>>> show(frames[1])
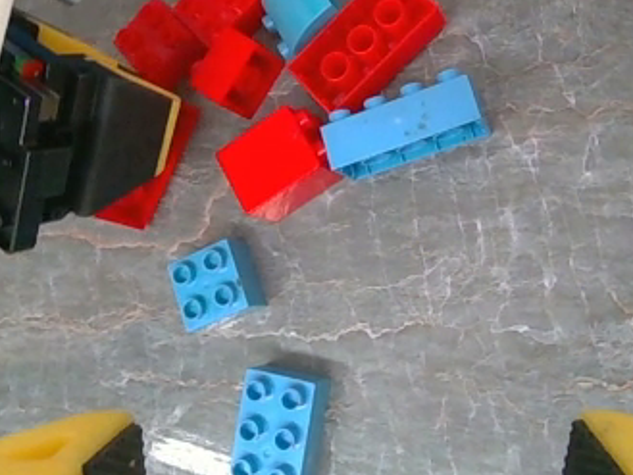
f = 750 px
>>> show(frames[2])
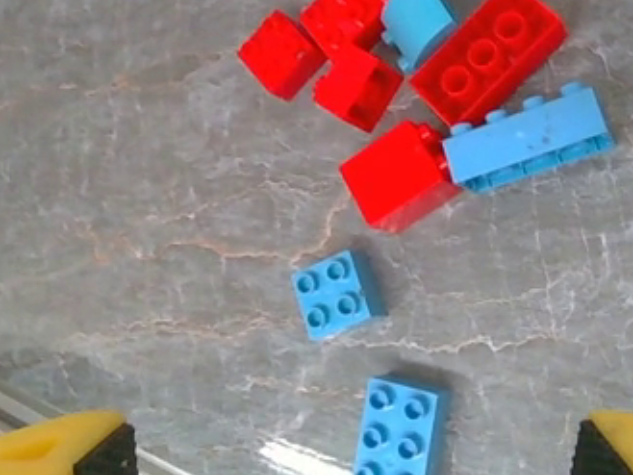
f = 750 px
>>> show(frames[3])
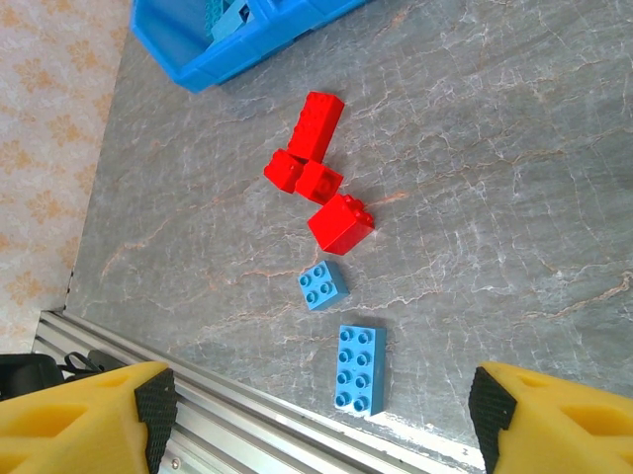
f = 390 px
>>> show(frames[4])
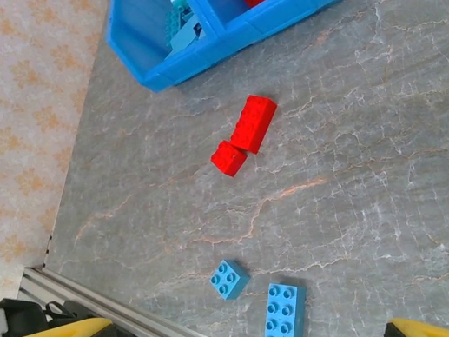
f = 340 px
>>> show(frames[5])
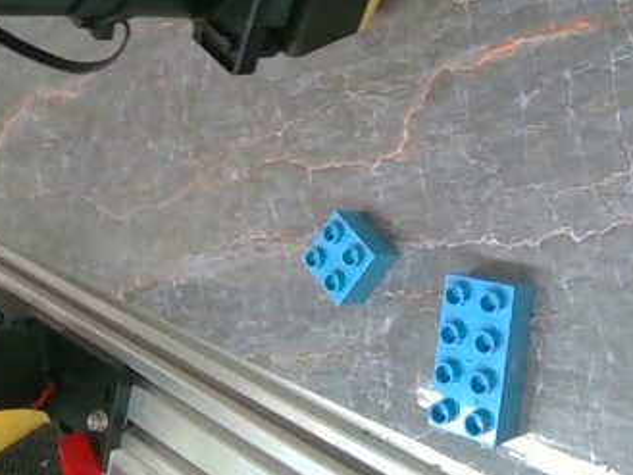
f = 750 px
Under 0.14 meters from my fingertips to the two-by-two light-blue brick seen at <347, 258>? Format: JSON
{"estimate": false}
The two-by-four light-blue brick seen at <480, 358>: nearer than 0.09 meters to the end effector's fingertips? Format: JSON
{"estimate": false}
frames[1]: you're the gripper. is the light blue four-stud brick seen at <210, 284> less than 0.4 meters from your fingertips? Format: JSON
{"estimate": true}
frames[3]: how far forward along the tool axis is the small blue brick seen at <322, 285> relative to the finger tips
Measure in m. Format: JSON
{"estimate_m": 0.200}
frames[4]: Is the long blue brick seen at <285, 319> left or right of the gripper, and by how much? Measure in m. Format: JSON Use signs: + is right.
{"right_m": 0.035}
